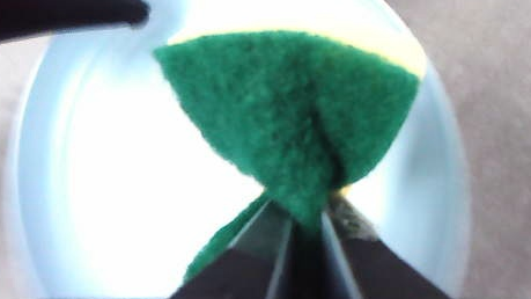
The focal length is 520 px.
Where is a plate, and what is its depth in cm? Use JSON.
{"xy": [118, 189], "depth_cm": 27.5}
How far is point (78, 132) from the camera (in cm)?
26.7
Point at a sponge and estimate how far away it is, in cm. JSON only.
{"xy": [303, 108], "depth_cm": 12.6}
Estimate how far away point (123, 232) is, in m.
0.270
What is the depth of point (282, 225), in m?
0.106
